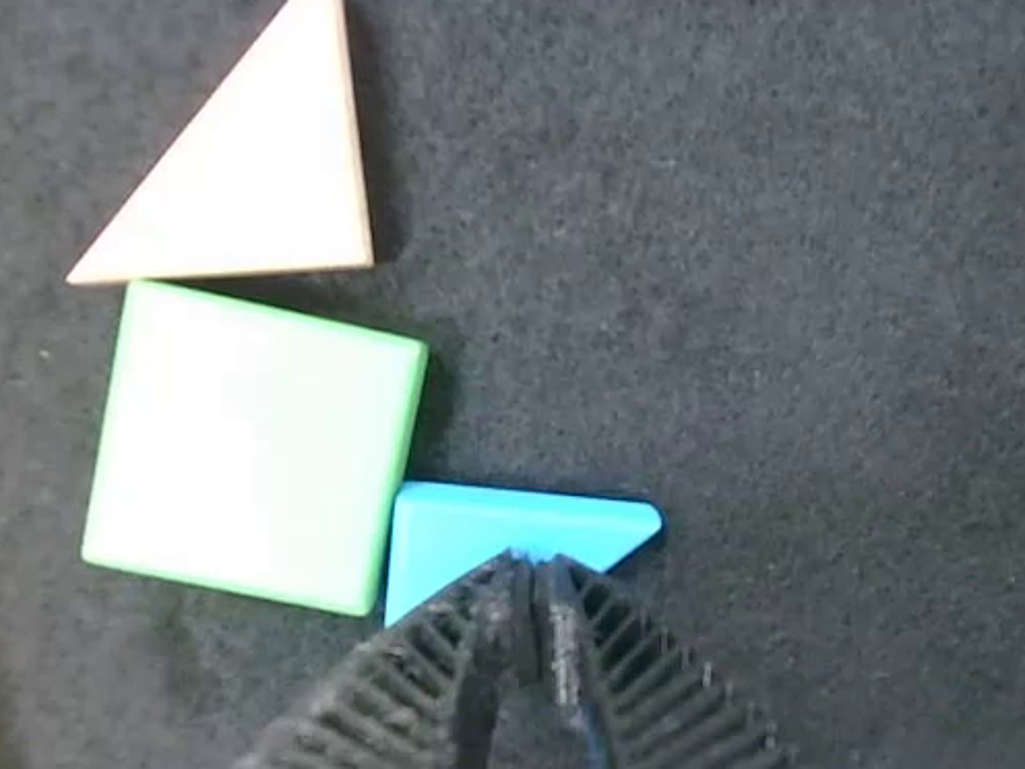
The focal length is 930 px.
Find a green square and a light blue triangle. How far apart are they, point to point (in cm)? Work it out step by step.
Green square: pixel (259, 449), depth ≈ 11.8 cm
Light blue triangle: pixel (554, 524), depth ≈ 12.5 cm
Gap across the image ≈ 3.8 cm
Depth gap = 12.5 - 11.8 = 0.7 cm
Distance = √(gap across the image² + depth gap²) = √(3.8² + 0.7²) = 3.9 cm
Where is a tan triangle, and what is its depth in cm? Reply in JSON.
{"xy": [244, 174], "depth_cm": 11.7}
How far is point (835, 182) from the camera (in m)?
0.129
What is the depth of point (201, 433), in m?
0.117
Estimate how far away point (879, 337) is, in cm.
13.2
